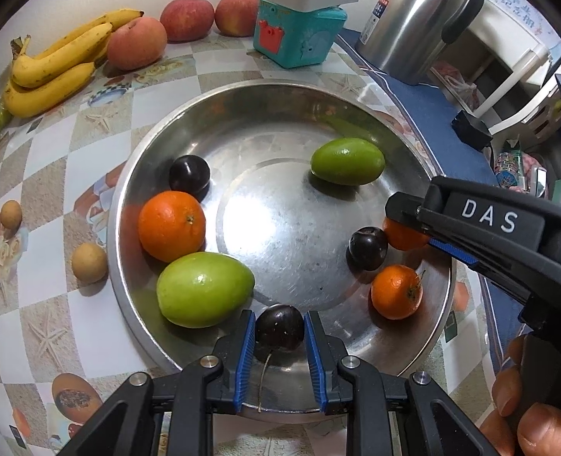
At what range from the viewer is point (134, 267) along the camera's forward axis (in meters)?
0.108

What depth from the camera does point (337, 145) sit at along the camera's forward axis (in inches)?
6.20

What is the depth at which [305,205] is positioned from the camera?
16.8cm

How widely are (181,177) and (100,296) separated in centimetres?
9.4

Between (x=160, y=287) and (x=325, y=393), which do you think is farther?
(x=160, y=287)

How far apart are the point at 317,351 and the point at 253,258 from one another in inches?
3.16

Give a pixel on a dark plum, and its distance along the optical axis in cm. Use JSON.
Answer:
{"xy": [279, 327], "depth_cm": 10.7}

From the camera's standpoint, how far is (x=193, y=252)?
12.3 centimetres

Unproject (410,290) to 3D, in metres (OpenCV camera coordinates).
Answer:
(0.080, 0.036, 0.127)

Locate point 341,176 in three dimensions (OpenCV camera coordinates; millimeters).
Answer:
(43, -37, 161)

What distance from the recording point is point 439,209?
0.232ft

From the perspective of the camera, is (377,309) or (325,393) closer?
(325,393)

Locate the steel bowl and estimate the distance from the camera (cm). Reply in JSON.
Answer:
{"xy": [273, 94], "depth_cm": 16.9}

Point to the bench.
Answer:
(41, 322)

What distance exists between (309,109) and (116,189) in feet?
0.514

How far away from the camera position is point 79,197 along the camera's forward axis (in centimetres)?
13.4

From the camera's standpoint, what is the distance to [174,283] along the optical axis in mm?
100

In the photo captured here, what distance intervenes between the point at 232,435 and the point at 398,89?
1.396ft

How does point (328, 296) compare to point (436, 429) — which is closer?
point (436, 429)

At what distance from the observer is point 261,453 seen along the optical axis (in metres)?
0.101
